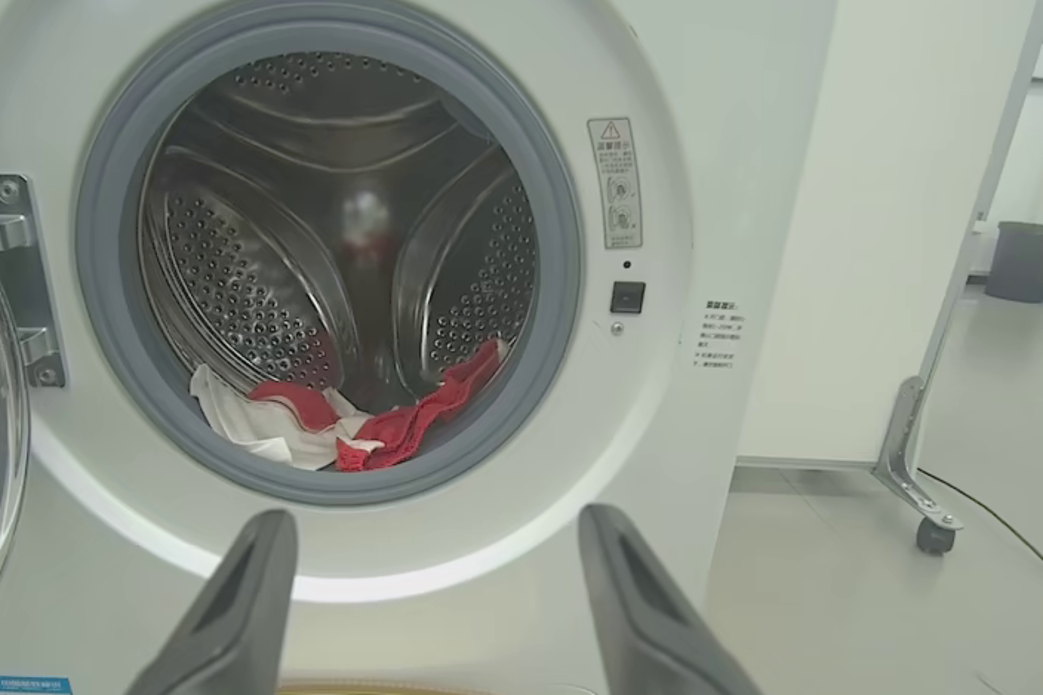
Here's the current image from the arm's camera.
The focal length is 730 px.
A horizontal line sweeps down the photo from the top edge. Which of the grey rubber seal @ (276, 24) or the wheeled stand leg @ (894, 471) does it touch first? the grey rubber seal
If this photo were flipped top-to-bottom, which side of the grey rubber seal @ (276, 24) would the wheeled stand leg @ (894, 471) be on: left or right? right
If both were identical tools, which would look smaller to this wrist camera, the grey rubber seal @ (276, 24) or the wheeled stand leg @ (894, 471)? the wheeled stand leg
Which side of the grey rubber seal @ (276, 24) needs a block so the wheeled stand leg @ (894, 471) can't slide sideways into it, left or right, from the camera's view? right
